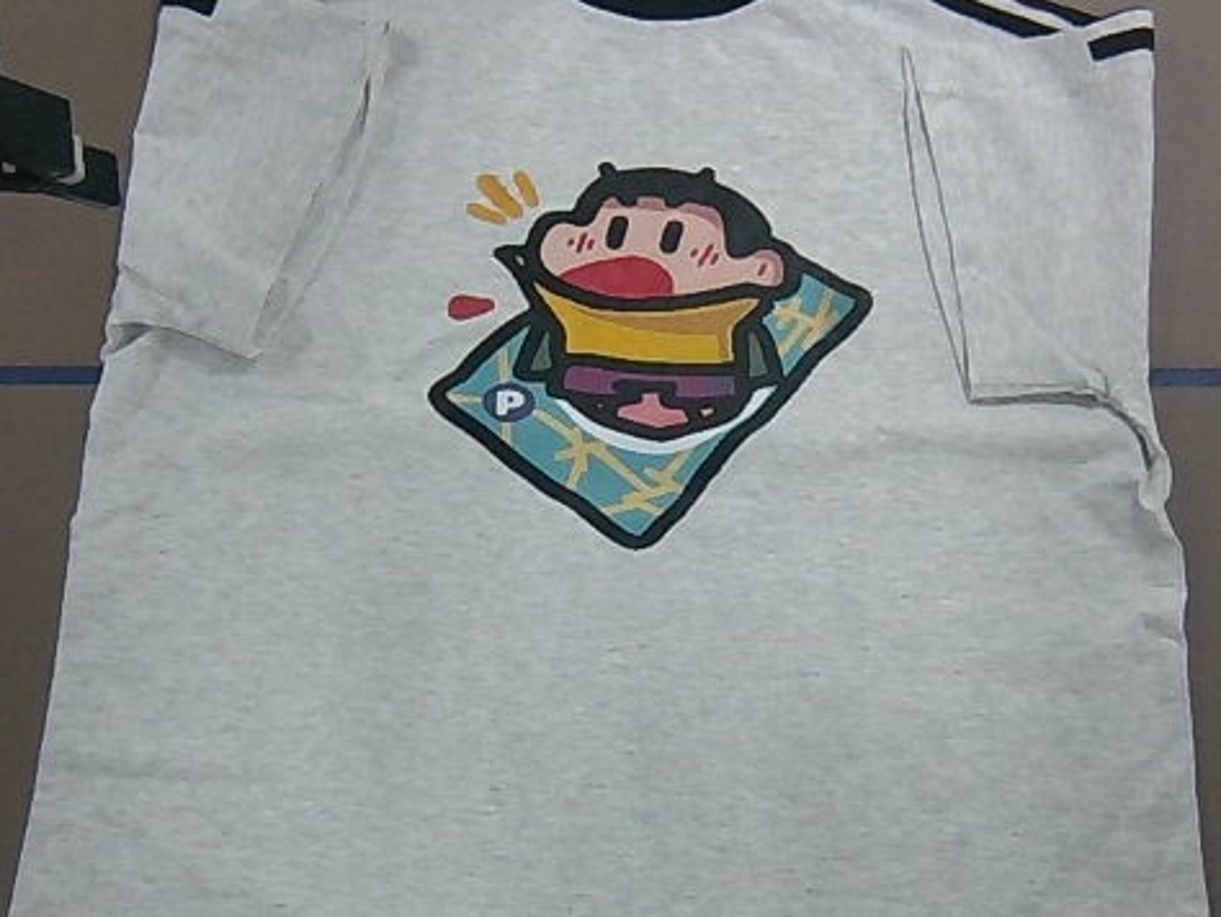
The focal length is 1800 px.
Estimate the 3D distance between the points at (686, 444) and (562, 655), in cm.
12.3
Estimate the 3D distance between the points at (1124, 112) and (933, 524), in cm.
25.3
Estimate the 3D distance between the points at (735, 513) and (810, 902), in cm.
19.1
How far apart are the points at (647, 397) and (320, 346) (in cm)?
16.6
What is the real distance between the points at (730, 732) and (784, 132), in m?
0.331
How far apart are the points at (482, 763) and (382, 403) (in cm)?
19.1
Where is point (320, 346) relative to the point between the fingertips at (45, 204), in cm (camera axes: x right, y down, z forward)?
7.6, 3.3, 17.5
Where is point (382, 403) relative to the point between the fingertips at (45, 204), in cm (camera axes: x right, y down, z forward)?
10.9, 6.3, 16.3
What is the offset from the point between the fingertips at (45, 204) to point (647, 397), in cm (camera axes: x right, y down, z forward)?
23.9, 6.0, 16.6
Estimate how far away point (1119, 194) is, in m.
0.929
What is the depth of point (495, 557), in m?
0.863
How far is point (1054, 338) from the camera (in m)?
0.895
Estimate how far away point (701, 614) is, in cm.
85.4
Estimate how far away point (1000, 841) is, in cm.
81.9
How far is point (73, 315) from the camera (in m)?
0.905
